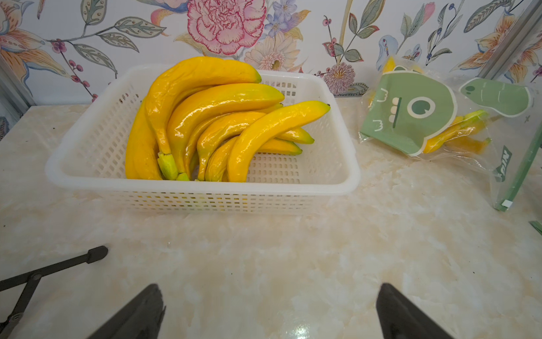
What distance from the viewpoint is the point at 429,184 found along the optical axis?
402mm

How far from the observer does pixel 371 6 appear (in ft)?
1.58

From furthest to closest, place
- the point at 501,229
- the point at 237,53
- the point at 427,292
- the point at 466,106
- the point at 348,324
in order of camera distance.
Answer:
the point at 237,53 > the point at 466,106 > the point at 501,229 > the point at 427,292 > the point at 348,324

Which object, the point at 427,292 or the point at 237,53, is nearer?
the point at 427,292

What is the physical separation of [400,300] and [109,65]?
60.2 cm

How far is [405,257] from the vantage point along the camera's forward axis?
307mm

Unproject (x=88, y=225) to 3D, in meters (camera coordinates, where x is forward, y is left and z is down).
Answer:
(0.300, 0.249, 0.072)

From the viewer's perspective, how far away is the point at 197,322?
9.43 inches

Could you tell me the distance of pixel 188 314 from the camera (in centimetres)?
24.3

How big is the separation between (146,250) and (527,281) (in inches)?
20.21

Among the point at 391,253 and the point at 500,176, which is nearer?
the point at 391,253

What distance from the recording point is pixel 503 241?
337mm

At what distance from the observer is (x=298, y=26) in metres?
0.48

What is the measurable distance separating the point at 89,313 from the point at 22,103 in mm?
482

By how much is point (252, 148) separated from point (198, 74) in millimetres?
114

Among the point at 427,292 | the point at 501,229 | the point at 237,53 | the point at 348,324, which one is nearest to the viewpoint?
the point at 348,324

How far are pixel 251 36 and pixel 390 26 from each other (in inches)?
12.92

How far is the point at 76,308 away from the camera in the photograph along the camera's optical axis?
23.8 cm

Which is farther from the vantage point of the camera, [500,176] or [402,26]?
[402,26]

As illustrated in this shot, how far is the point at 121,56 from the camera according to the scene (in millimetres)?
459

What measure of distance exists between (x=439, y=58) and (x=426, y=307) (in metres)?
0.62

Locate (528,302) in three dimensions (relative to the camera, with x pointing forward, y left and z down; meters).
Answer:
(0.280, -0.329, 0.160)

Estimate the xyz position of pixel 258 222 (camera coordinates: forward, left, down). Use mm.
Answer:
(326, 18, 73)
